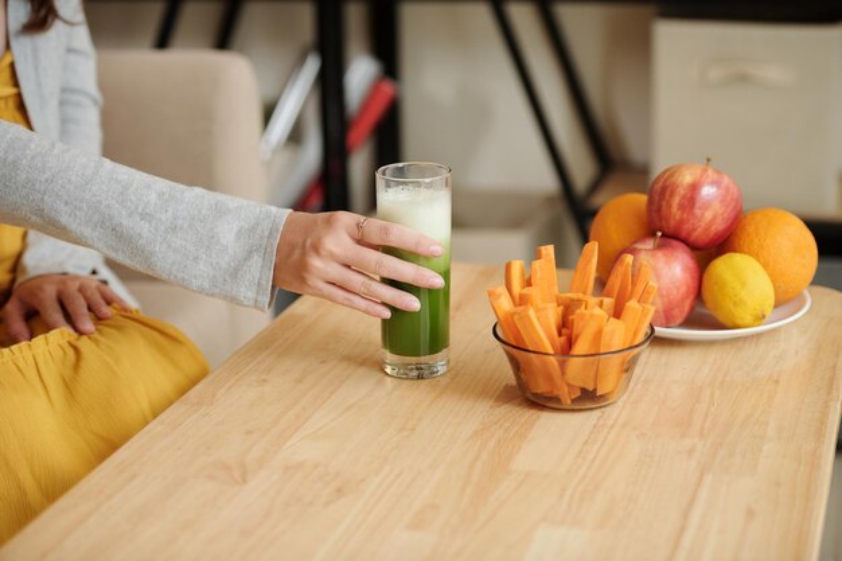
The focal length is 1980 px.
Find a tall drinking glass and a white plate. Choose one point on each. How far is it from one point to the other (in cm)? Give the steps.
Tall drinking glass: pixel (431, 218), depth ≈ 154.3 cm
White plate: pixel (720, 332), depth ≈ 161.5 cm
Difference across the image ≈ 25.3 cm
Depth difference = 161.5 − 154.3 = 7.2 cm
Distance = √(difference across the image² + depth difference²) = √(25.3² + 7.2²) = 26.3 cm
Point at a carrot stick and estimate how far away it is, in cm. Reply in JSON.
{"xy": [515, 337], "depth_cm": 152.3}
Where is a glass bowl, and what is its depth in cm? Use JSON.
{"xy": [565, 367], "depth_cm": 149.1}
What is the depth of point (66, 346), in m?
1.702
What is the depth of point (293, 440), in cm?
148.1
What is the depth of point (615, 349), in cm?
149.3
